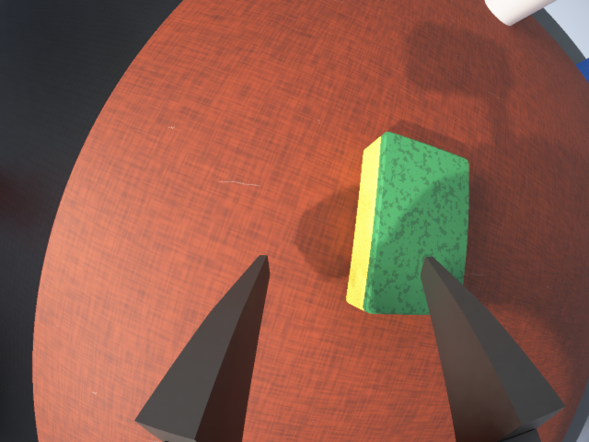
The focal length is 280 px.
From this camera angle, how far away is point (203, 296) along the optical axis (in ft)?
0.446

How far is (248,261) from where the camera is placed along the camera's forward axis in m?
0.142

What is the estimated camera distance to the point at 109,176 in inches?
5.24

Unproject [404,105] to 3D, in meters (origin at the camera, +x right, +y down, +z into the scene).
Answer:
(0.074, -0.080, 0.168)

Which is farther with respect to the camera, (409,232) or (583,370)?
(583,370)

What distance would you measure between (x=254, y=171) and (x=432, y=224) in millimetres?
97

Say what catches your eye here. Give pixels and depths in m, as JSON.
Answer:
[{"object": "sponge", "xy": [407, 223], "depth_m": 0.126}]

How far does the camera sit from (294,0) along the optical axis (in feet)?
0.538

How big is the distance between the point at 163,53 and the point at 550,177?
14.09 inches

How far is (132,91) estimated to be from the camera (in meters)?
0.139

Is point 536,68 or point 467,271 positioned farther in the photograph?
point 536,68

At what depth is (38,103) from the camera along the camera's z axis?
92.3 centimetres

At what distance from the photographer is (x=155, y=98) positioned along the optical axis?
14.1cm

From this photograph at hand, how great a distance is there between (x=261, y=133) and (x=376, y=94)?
82 mm

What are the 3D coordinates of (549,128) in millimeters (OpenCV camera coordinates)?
(286, -107, 205)

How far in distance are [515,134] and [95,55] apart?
1673 mm

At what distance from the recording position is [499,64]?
7.80 inches
